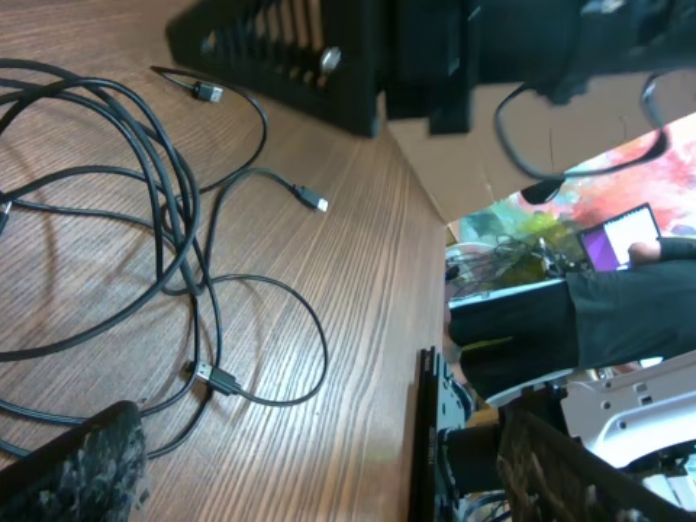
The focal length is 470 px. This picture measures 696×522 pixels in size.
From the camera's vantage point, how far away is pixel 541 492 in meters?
0.080

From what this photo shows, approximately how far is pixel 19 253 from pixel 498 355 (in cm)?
177.5

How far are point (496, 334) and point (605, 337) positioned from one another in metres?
0.384

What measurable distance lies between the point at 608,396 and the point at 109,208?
1.336 ft

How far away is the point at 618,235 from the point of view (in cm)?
234.3

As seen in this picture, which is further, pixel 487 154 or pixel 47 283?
pixel 487 154

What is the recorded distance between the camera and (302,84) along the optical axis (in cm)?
15.4

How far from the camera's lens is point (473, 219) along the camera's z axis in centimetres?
262.0

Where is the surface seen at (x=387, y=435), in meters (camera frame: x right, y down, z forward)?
(0.039, 0.173, 0.466)

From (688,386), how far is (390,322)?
11.44 inches

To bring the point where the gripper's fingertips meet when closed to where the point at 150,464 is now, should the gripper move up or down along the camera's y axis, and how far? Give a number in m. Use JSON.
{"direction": "down", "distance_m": 0.075}

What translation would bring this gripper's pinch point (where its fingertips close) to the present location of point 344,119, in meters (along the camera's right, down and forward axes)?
(0.004, -0.080, 0.059)

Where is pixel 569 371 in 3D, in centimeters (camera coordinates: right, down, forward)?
(74.9, 37.7, 161.9)

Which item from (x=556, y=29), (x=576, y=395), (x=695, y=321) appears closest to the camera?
(x=556, y=29)

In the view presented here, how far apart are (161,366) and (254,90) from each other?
0.183 metres

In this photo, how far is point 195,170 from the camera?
0.364 m

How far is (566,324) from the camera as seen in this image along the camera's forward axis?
160.9 centimetres

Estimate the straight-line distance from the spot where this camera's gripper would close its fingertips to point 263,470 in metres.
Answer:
0.246

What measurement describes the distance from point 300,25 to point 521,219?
8.522 ft

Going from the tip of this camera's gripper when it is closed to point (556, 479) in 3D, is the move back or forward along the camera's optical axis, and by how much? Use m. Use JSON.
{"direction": "back", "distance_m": 0.020}

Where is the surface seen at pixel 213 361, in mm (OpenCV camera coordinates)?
(-90, 67, 310)

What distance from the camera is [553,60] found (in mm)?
155

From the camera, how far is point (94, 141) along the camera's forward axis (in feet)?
0.955

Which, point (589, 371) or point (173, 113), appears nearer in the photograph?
point (173, 113)

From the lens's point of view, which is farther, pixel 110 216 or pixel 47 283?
pixel 110 216

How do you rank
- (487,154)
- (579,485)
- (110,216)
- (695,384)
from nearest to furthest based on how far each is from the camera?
(579,485), (110,216), (695,384), (487,154)

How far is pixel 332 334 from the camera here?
44.7 centimetres
